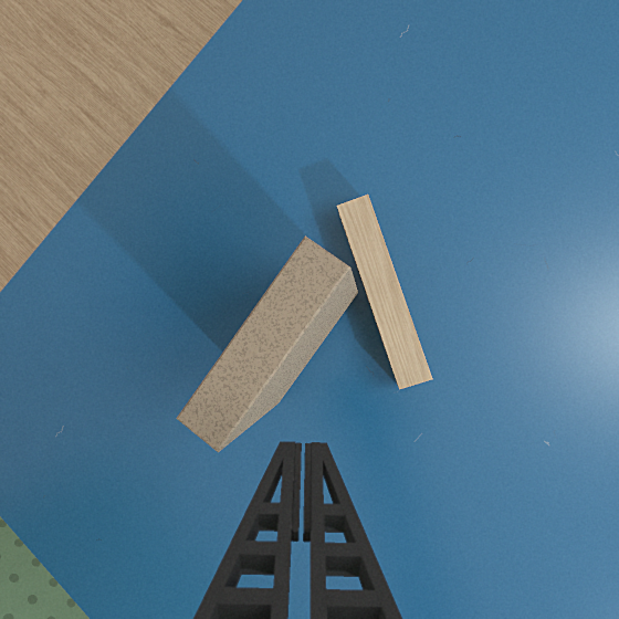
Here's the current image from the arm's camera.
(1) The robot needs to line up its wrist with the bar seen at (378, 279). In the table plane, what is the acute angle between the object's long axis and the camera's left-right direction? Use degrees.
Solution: 72
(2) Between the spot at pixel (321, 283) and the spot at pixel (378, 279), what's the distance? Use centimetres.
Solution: 9.3
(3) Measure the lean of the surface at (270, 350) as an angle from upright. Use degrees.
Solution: 90
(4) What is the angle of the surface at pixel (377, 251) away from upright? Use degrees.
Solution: 90
